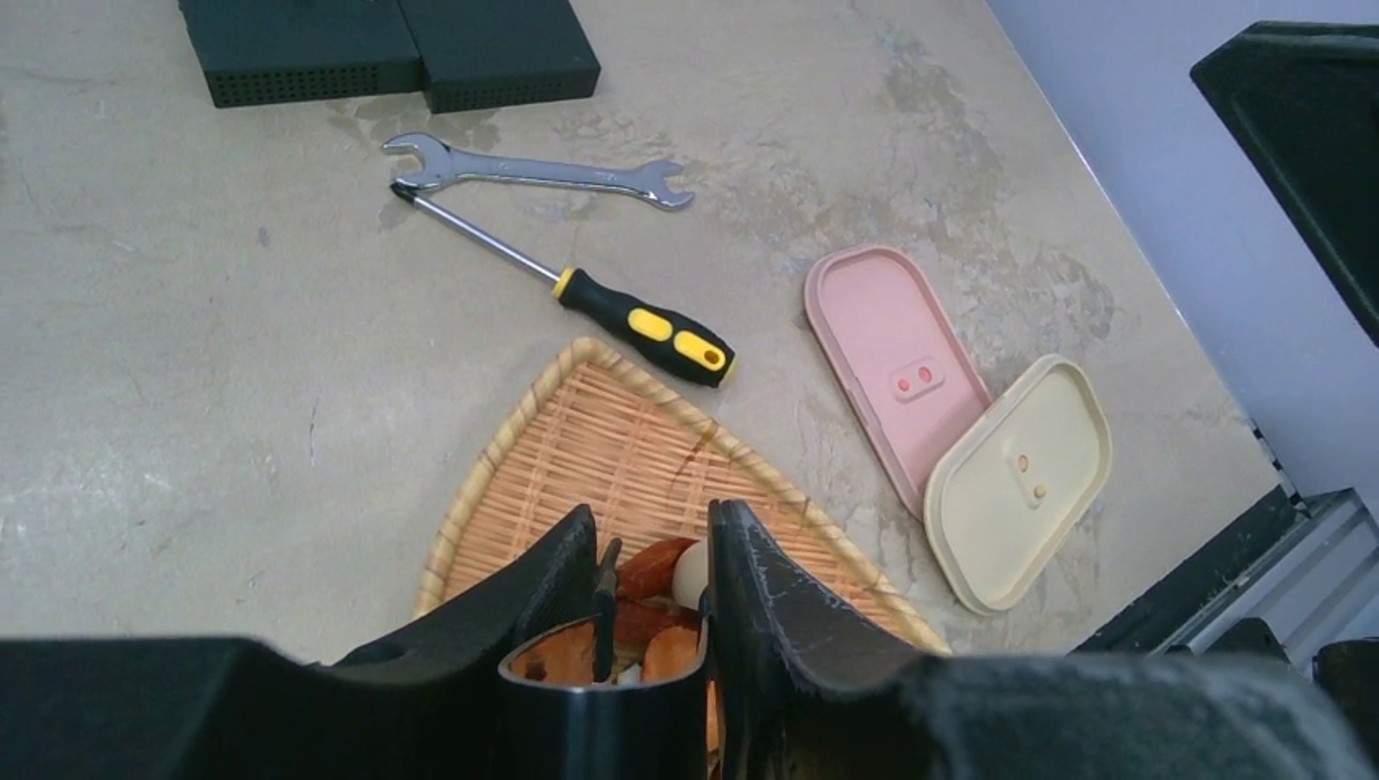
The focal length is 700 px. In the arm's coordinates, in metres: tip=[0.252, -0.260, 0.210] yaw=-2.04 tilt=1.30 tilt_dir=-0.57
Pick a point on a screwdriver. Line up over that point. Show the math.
Screwdriver: pixel (667, 337)
Where the gripper would land: (529, 622)
Offset right in the image ≈ 0.051 m
Offset up in the image ≈ 0.139 m
Image right, in the arm's axes = (cos(yaw), sin(yaw)) = (cos(-2.04), sin(-2.04)) = (-0.452, -0.892)
Image up, in the arm's axes = (-sin(yaw), cos(yaw)) = (0.892, -0.452)
Move = offset right × image right + offset up × image up = 0.051 × (-0.452, -0.892) + 0.139 × (0.892, -0.452) = (0.101, -0.108) m
Target = tip + move = (0.252, -0.260) + (0.101, -0.108) = (0.353, -0.368) m
Distance to move = √(0.101² + (-0.108)²) = 0.148 m
Lined up already (within 0.02 m)? 0.148 ≥ 0.02, so no
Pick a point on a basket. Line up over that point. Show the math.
Basket: pixel (605, 442)
Where the gripper would land: (529, 622)
Offset right in the image ≈ 0.024 m
Offset up in the image ≈ 0.081 m
Image right, in the arm's axes = (cos(yaw), sin(yaw)) = (cos(-2.04), sin(-2.04)) = (-0.452, -0.892)
Image up, in the arm's axes = (-sin(yaw), cos(yaw)) = (0.892, -0.452)
Move = offset right × image right + offset up × image up = 0.024 × (-0.452, -0.892) + 0.081 × (0.892, -0.452) = (0.061, -0.058) m
Target = tip + move = (0.252, -0.260) + (0.061, -0.058) = (0.313, -0.318) m
Distance to move = √(0.061² + (-0.058)²) = 0.084 m
Lined up already (within 0.02 m)? 0.084 ≥ 0.02, so no
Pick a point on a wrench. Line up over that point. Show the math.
Wrench: pixel (452, 166)
Where the gripper would land: (529, 622)
Offset right in the image ≈ -0.068 m
Offset up in the image ≈ 0.230 m
Image right, in the arm's axes = (cos(yaw), sin(yaw)) = (cos(-2.04), sin(-2.04)) = (-0.452, -0.892)
Image up, in the arm's axes = (-sin(yaw), cos(yaw)) = (0.892, -0.452)
Move = offset right × image right + offset up × image up = -0.068 × (-0.452, -0.892) + 0.230 × (0.892, -0.452) = (0.236, -0.043) m
Target = tip + move = (0.252, -0.260) + (0.236, -0.043) = (0.488, -0.303) m
Distance to move = √(0.236² + (-0.043)²) = 0.240 m
Lined up already (within 0.02 m)? 0.240 ≥ 0.02, so no
